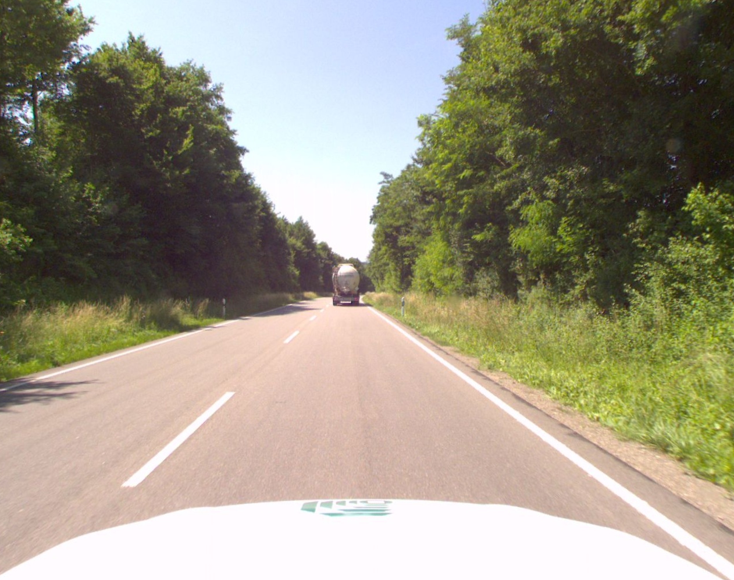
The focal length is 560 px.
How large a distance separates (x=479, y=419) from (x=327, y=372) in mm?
4301

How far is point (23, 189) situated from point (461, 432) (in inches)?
921

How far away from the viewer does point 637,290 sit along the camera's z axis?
14.7 m

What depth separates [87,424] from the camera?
6465 mm

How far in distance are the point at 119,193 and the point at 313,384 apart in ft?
86.8

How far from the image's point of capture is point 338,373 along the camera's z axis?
10277 millimetres

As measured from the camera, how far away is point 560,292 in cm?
1877

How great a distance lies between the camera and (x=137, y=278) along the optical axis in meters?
30.7

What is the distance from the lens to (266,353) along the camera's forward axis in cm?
1347

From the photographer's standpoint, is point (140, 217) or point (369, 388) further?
point (140, 217)

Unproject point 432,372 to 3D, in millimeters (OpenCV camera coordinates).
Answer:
(1144, 1466, 10286)

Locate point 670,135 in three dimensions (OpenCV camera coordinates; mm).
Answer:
(6998, -3539, 13438)

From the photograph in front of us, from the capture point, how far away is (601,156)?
1620 centimetres

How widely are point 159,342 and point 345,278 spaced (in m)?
34.9

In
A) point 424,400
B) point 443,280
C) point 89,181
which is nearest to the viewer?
point 424,400

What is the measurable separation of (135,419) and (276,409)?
170cm

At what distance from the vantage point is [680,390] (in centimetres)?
755

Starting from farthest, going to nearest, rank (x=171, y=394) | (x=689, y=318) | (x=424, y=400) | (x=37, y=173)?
(x=37, y=173) → (x=689, y=318) → (x=171, y=394) → (x=424, y=400)

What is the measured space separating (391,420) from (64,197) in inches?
845

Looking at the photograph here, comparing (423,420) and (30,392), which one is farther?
(30,392)

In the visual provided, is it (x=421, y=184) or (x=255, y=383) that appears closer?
(x=255, y=383)

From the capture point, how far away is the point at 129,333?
1783 centimetres

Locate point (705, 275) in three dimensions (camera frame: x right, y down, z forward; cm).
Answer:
(650, -28, 1125)
